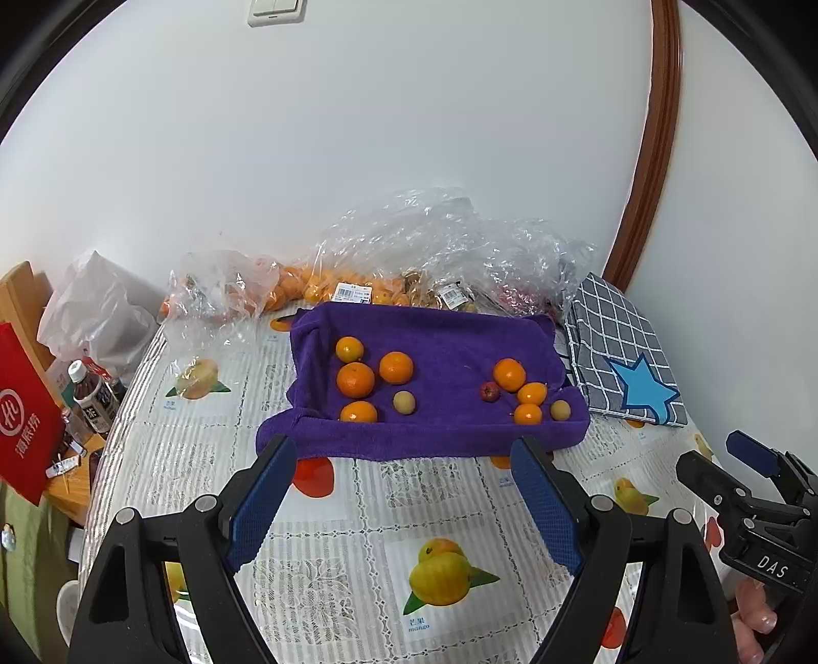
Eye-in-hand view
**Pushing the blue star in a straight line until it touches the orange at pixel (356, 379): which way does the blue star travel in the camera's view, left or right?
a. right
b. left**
b.

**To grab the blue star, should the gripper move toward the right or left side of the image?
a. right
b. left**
a.

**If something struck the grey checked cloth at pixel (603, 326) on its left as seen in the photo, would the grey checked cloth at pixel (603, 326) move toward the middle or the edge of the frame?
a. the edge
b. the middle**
a.

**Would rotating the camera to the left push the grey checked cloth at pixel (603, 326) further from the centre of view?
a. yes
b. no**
a.

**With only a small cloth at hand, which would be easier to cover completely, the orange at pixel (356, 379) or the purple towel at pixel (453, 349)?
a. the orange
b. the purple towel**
a.

